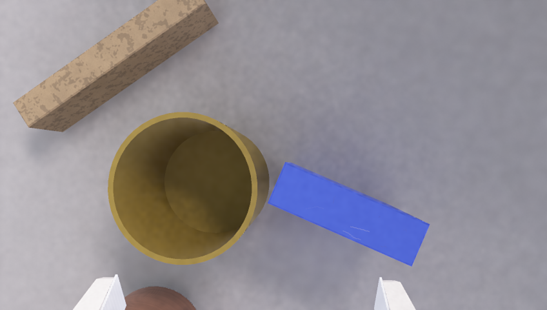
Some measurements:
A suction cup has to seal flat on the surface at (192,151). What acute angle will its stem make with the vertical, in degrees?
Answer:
0 degrees
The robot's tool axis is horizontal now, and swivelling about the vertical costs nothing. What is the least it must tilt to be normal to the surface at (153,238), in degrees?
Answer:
1 degree
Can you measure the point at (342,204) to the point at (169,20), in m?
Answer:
0.15 metres
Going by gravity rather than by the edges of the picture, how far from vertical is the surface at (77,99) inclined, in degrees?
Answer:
0 degrees
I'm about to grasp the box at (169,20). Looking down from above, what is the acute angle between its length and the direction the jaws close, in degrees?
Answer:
34 degrees
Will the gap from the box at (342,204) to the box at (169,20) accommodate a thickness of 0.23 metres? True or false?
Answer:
false
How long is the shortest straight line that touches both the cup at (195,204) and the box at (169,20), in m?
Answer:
0.05 metres
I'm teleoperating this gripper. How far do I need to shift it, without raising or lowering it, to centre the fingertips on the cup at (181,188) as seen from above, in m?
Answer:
0.05 metres
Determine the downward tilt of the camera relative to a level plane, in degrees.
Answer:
86 degrees
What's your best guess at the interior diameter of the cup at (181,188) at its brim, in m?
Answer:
0.07 metres
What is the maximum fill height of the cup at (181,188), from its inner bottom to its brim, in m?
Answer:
0.08 metres
